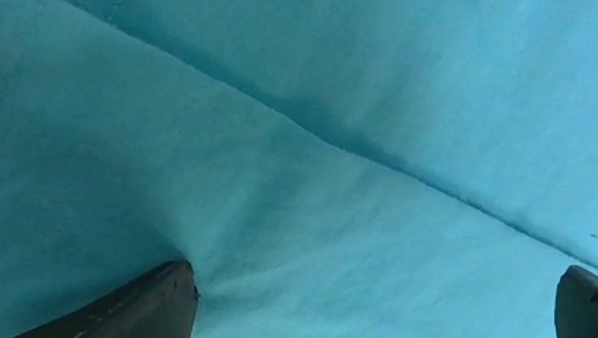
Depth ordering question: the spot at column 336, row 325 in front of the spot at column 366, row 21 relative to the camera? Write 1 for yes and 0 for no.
0
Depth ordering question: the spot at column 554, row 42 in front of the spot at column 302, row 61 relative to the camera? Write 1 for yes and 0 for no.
0
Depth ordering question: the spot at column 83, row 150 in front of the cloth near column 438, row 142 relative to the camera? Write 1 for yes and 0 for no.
1
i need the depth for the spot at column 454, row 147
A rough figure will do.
18 centimetres.
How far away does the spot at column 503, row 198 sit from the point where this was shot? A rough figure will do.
The depth is 19 centimetres.
